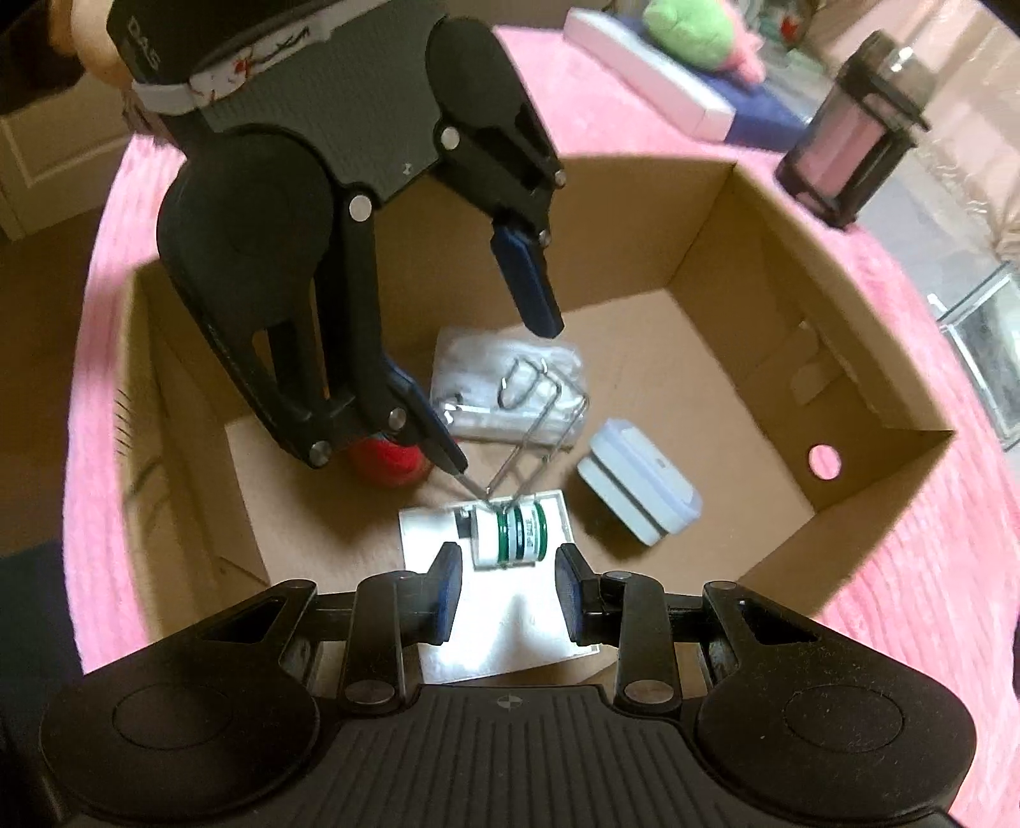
The photo shows the green-and-white spool, relative to the cardboard box seen at (717, 332), on the left.
The vertical direction in the picture that takes the green-and-white spool to the cardboard box seen at (717, 332) is up.
